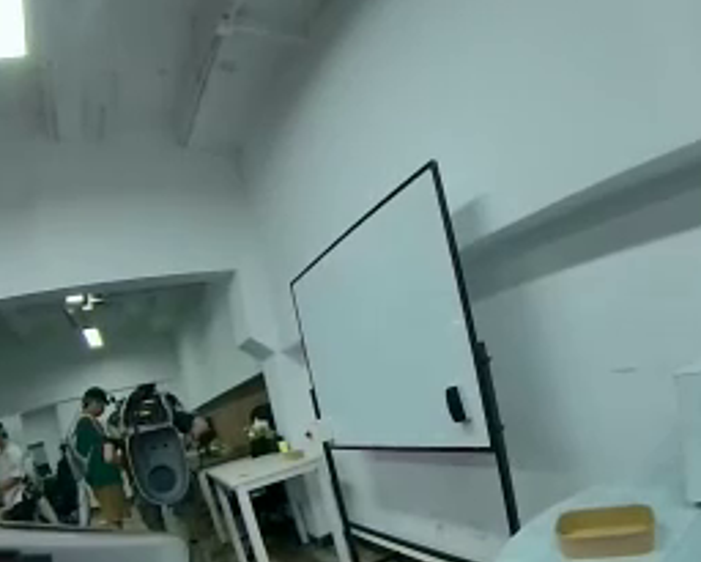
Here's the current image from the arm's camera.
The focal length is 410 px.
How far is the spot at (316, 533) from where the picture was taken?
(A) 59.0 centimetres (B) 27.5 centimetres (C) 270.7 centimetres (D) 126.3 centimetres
C
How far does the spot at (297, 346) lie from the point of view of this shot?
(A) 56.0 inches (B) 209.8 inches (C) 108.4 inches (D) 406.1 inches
C
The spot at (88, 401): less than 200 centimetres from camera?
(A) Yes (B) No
B
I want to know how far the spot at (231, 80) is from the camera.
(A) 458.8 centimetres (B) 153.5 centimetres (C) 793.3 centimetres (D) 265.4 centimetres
D
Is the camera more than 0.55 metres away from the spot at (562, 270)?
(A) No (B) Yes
B
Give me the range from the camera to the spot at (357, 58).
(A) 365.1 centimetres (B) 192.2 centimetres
B
